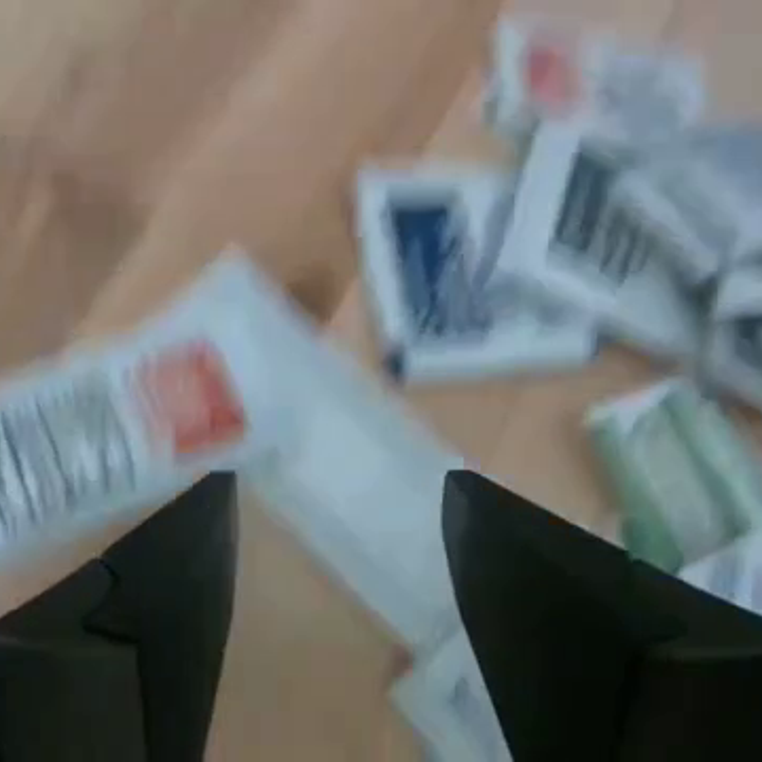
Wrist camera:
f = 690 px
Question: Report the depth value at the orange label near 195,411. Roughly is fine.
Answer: Approximately 13 centimetres.

